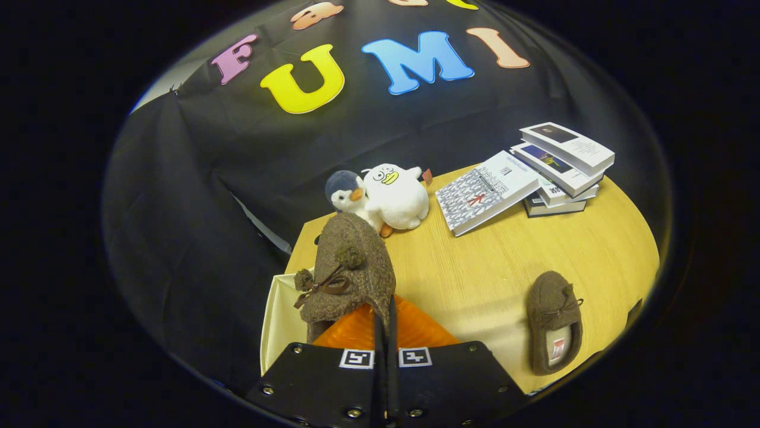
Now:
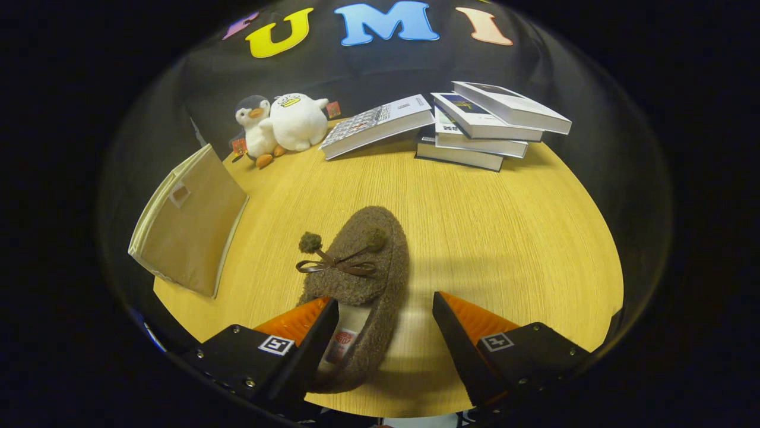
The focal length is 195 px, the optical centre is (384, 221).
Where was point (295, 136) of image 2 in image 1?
[409, 216]
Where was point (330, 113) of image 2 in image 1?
[426, 183]
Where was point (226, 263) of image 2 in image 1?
hidden
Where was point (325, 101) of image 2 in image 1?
[418, 170]
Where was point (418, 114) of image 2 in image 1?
[532, 183]
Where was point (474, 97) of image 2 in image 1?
[550, 149]
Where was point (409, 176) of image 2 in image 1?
[536, 236]
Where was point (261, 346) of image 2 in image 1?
on the gripper
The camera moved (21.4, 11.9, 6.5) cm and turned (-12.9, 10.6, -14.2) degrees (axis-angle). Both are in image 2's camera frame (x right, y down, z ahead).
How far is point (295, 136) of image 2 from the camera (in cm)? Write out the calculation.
In image 1: (409, 216)
Lens distortion: too large to triangulate
Depth ≈ 41.1 cm
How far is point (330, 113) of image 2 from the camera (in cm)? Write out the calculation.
In image 1: (426, 183)
Lens distortion: too large to triangulate
Depth ≈ 45.8 cm
